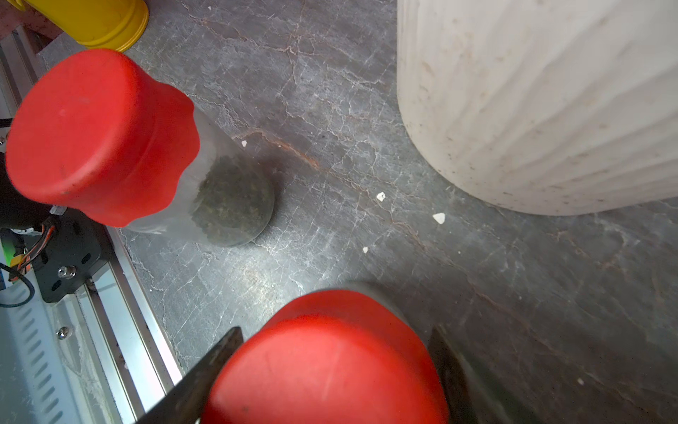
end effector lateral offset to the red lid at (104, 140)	left by 8 cm
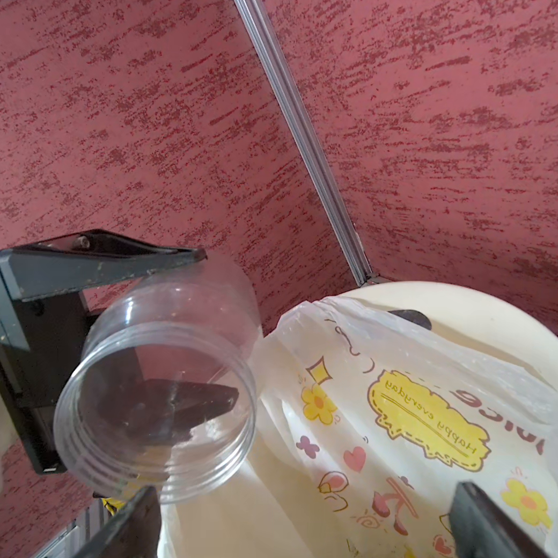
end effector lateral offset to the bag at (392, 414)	right by 8 cm
